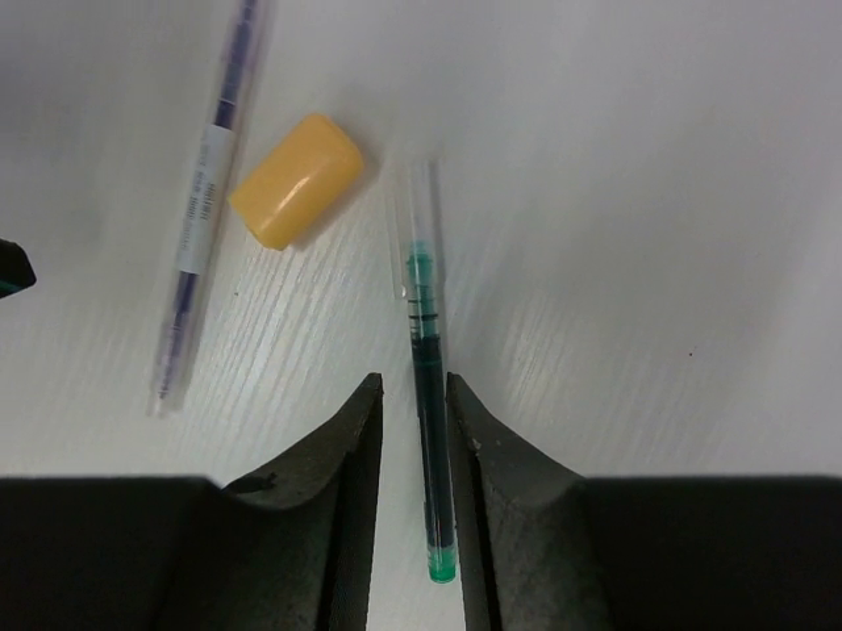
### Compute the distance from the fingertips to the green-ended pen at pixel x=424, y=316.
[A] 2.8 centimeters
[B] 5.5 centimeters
[A] 2.8 centimeters

